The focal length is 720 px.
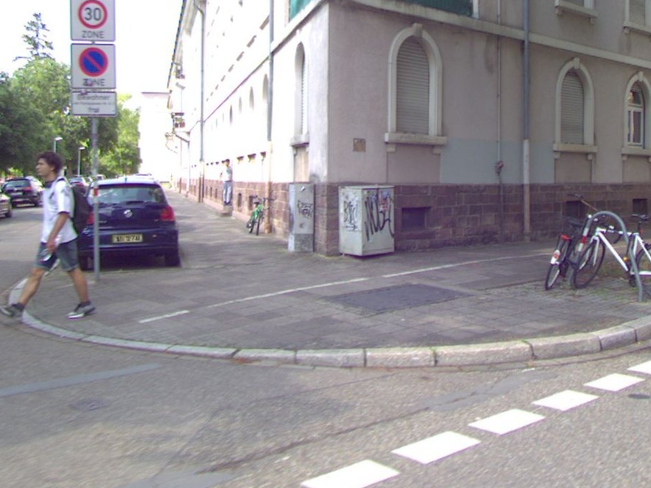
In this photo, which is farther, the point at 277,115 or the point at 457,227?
the point at 277,115

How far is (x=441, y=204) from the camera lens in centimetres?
1280

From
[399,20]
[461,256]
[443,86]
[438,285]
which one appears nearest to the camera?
[438,285]

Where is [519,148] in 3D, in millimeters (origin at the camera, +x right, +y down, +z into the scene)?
(3917, -1858, 14404)

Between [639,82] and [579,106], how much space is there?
2.91 metres

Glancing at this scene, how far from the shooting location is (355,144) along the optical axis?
11.5 meters

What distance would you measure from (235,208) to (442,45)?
454 inches

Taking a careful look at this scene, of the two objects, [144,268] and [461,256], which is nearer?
[144,268]

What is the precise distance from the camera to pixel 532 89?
1452cm

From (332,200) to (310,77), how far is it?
2.41m

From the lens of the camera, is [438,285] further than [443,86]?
No

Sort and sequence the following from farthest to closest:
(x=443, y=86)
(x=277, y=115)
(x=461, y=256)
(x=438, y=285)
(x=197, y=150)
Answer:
1. (x=197, y=150)
2. (x=277, y=115)
3. (x=443, y=86)
4. (x=461, y=256)
5. (x=438, y=285)

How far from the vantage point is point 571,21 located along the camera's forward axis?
50.4 ft

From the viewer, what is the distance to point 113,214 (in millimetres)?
11290

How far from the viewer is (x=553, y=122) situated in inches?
596

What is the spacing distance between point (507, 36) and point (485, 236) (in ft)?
12.6

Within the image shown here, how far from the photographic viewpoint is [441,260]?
10945mm

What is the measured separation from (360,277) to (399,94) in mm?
3989

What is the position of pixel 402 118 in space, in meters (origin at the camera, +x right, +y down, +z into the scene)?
(1.33, -2.09, 12.29)

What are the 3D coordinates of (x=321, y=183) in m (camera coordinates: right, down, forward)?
(-0.06, -0.94, 11.62)

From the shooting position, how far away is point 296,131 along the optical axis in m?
13.6

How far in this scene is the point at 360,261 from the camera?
1066cm

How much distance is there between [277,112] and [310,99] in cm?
336
